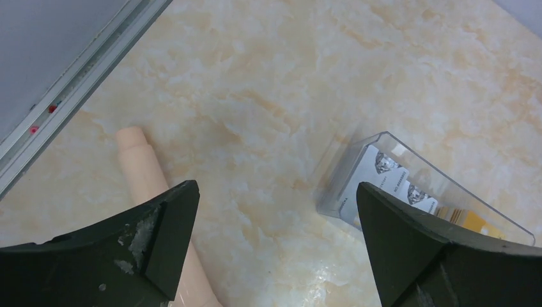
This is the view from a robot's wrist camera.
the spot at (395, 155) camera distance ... 30.1 centimetres
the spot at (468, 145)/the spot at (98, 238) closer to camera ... the spot at (98, 238)
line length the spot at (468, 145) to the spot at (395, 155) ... 12.4 centimetres
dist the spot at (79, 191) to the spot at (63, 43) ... 15.2 centimetres
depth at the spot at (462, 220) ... 29.2 centimetres
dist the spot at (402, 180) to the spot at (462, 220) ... 7.9 centimetres
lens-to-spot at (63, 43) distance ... 27.8 centimetres
